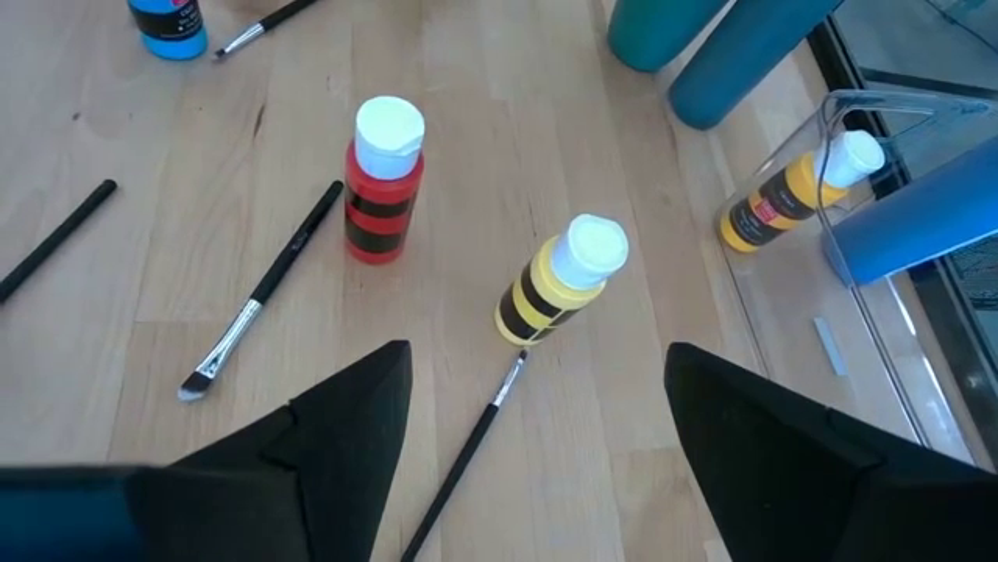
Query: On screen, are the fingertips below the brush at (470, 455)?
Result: No.
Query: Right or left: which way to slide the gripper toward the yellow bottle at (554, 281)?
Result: That's right.
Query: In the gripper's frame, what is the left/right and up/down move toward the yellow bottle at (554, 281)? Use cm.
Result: It's 1.4cm right and 2.4cm down.
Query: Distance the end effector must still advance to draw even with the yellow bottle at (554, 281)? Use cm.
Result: 10.9cm in the pointing direction.
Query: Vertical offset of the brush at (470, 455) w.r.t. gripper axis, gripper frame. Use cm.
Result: 11.5cm down in the wrist view.
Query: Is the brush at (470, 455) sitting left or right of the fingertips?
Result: Left.
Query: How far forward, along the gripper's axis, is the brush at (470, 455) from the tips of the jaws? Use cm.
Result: The brush at (470, 455): 10.8cm.
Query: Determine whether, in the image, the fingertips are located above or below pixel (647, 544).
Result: In the image, the fingertips are above pixel (647, 544).
